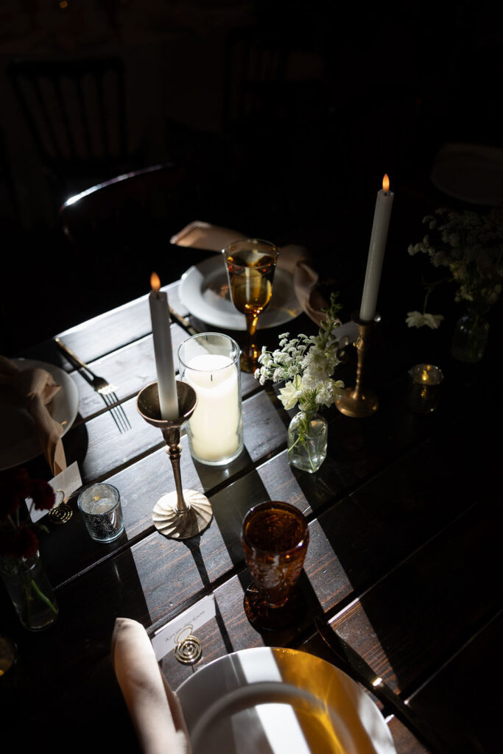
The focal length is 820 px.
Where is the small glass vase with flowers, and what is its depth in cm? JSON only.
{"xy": [306, 386], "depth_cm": 97.4}
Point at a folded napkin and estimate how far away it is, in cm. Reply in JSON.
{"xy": [285, 261], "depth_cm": 142.2}
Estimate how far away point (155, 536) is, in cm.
102.0
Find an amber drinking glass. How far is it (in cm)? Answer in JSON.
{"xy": [251, 286], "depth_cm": 120.4}
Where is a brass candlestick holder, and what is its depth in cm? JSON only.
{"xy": [182, 501], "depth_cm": 101.4}
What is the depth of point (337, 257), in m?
1.52
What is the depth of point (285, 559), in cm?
85.9
